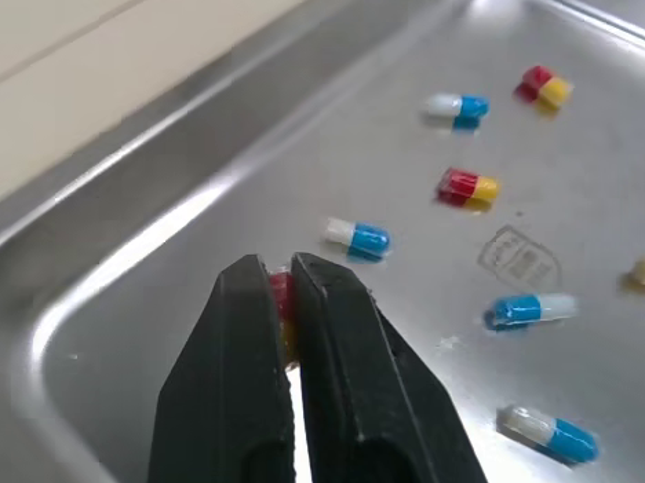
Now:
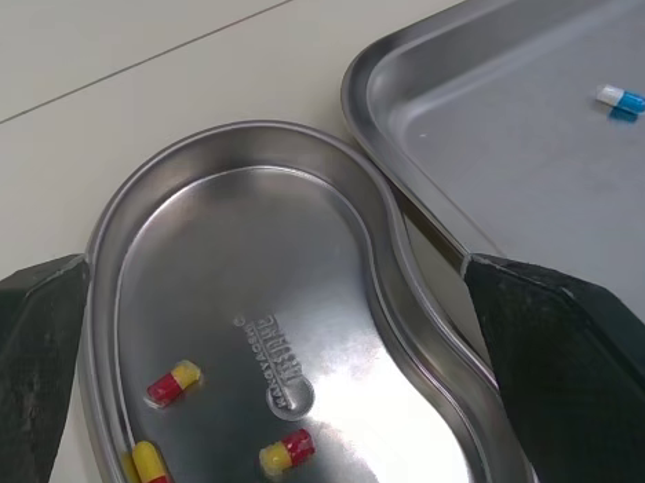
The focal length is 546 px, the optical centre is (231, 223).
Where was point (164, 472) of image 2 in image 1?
out of view
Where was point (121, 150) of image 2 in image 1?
out of view
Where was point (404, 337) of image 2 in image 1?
out of view
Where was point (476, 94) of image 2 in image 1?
[155, 261]
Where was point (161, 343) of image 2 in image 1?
out of view
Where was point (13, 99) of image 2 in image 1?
out of view
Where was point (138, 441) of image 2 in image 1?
out of view
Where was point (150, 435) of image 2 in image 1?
out of view
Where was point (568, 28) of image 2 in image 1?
[287, 122]
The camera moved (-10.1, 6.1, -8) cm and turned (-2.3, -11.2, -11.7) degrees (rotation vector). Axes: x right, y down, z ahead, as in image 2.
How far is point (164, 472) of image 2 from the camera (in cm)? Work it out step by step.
Match in image 1: out of view, so can't triangulate
Depth by eye ≈ 15.4 cm
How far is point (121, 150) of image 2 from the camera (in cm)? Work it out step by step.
Match in image 1: out of view, so can't triangulate
Depth by eye ≈ 22.9 cm
